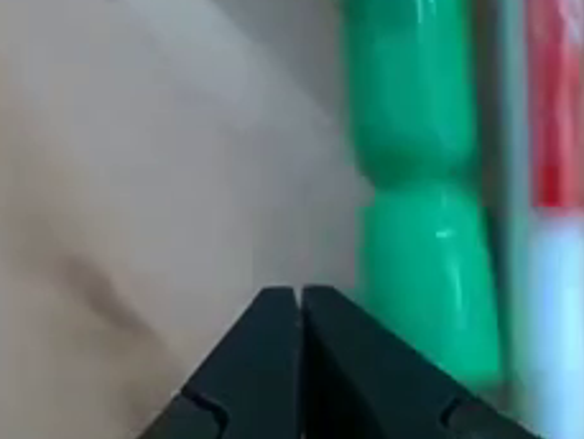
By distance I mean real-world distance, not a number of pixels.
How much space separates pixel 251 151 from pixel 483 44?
0.123 feet

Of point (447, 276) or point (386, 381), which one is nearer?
point (386, 381)

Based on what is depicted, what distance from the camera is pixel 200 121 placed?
12.8cm

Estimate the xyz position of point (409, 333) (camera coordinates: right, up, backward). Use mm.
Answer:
(16, -15, -114)

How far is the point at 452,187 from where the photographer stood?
4.59 inches

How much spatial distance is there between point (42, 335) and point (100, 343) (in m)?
0.011

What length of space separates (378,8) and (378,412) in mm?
64

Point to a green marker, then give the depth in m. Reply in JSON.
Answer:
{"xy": [399, 21], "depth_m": 0.115}

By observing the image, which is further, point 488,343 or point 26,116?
point 26,116

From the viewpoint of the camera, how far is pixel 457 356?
0.113 metres

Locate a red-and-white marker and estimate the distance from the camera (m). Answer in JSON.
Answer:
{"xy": [549, 100], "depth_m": 0.114}

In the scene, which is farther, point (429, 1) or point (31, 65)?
point (31, 65)

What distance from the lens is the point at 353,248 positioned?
0.121 meters

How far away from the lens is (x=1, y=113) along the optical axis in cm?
13.7

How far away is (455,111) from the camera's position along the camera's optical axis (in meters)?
0.116

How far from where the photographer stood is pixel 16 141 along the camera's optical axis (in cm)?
13.6

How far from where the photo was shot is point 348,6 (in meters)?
0.120

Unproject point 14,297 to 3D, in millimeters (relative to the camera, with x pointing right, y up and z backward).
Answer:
(-46, -13, -134)
